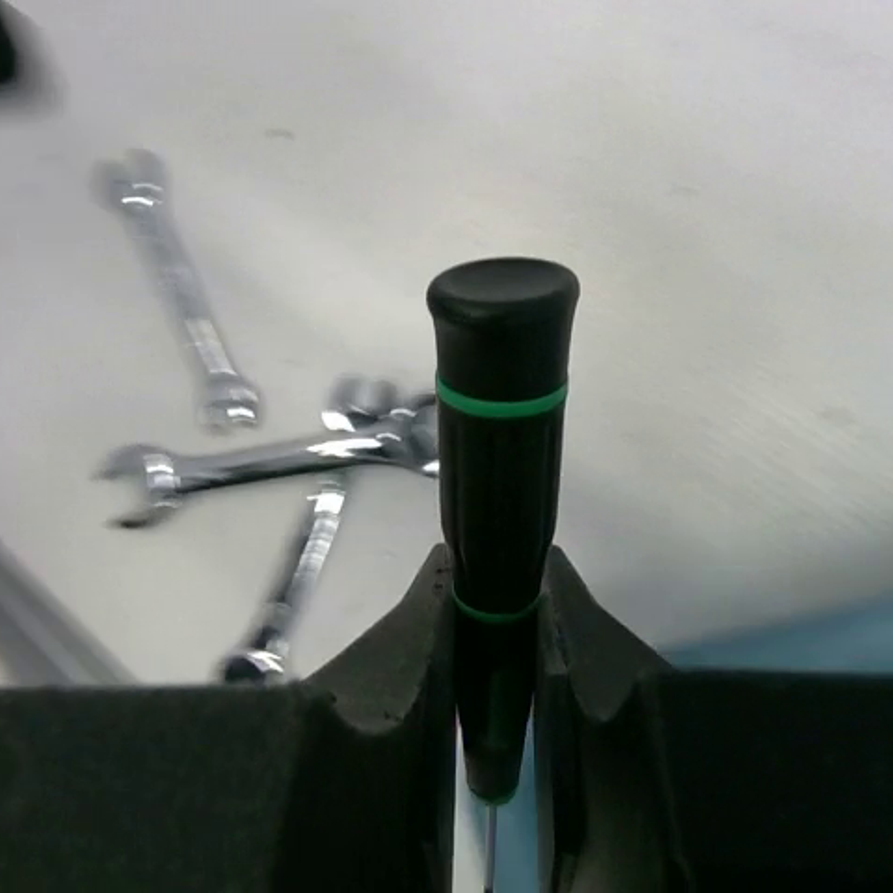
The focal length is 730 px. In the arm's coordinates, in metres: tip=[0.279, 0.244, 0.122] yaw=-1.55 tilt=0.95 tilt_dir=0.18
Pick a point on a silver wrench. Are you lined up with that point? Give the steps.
Silver wrench: pixel (131, 185)
Going straight down, the gripper lands at: (572, 543)
Offset right in the image: about -0.195 m
Offset up in the image: about 0.160 m
Image right, in the arm's axes = (cos(yaw), sin(yaw)) = (cos(-1.55), sin(-1.55)) = (0.021, -1.000)
Image up, in the arm's axes = (-sin(yaw), cos(yaw)) = (1.000, 0.021)
Move = offset right * image right + offset up * image up = -0.195 * (0.021, -1.000) + 0.160 * (1.000, 0.021) = (0.156, 0.198) m
New position = tip + move = (0.279, 0.244) + (0.156, 0.198) = (0.435, 0.442) m
Length of the move = sqrt(0.156^2 + 0.198^2) = 0.252 m
Lined up (within 0.02 m)? 0.252 >= 0.02, so no
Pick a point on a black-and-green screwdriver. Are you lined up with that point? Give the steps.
Black-and-green screwdriver: pixel (503, 311)
Going straight down, the gripper lands at: (572, 543)
Offset right in the image: about 0.018 m (as if seen from straight overhead; perspective puts the point's pixel left of the landing spot)
Offset up in the image: about 0.033 m
Image right, in the arm's axes = (cos(yaw), sin(yaw)) = (cos(-1.55), sin(-1.55)) = (0.021, -1.000)
Image up, in the arm's axes = (-sin(yaw), cos(yaw)) = (1.000, 0.021)
Move = offset right * image right + offset up * image up = 0.018 * (0.021, -1.000) + 0.033 * (1.000, 0.021) = (0.033, -0.017) m
New position = tip + move = (0.279, 0.244) + (0.033, -0.017) = (0.312, 0.227) m
Length of the move = sqrt(0.033^2 + (-0.017)^2) = 0.037 m
Lined up (within 0.02 m)? 0.037 >= 0.02, so no
